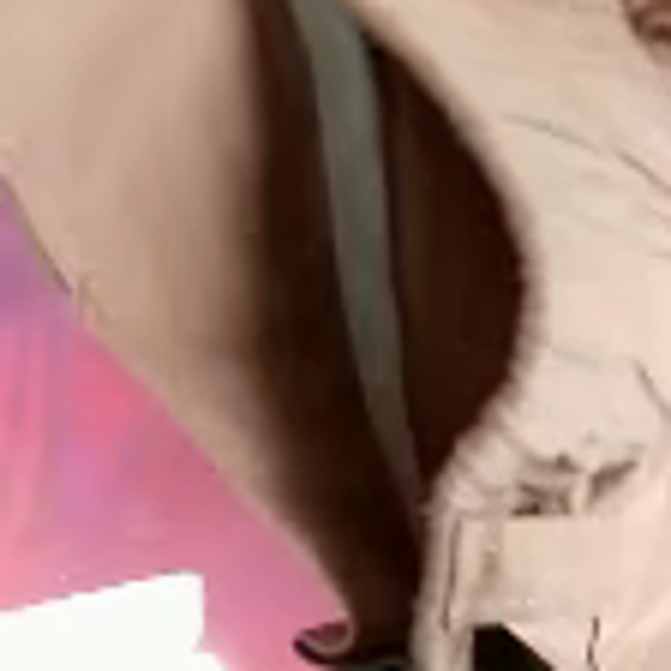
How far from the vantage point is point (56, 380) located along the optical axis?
0.559 ft

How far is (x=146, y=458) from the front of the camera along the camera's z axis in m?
0.18

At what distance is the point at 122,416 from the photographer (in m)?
0.18

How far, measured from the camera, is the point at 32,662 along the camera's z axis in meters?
0.18

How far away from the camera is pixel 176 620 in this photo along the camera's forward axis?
0.632 feet

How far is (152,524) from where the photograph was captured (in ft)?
0.61

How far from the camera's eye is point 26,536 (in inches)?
6.91

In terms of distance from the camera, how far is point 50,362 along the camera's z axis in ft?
0.56

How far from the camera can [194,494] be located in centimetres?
18.6
